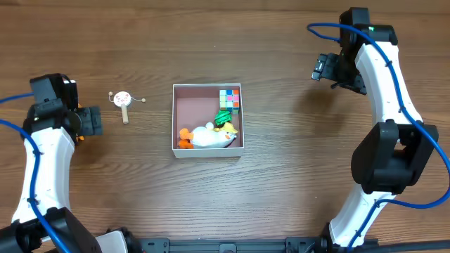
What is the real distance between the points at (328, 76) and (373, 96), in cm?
23.4
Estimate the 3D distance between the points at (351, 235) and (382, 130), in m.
0.277
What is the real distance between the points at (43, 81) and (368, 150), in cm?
58.8
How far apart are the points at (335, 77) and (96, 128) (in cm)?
59.0
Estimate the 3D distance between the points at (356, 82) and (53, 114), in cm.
66.0
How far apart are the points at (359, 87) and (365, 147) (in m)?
0.288
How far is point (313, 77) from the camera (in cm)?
81.7
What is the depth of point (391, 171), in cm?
52.3
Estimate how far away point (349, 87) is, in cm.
78.4
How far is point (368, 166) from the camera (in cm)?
51.6
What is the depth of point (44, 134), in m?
0.524
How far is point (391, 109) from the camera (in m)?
0.510
